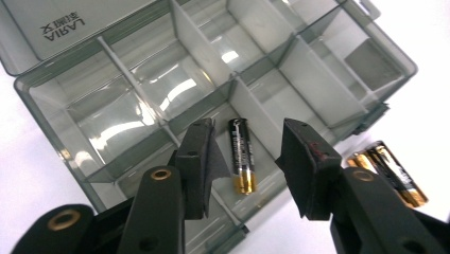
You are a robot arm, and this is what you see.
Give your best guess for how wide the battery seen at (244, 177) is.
12 mm.
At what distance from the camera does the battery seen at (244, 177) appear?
146 mm.
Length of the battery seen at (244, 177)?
48 mm.
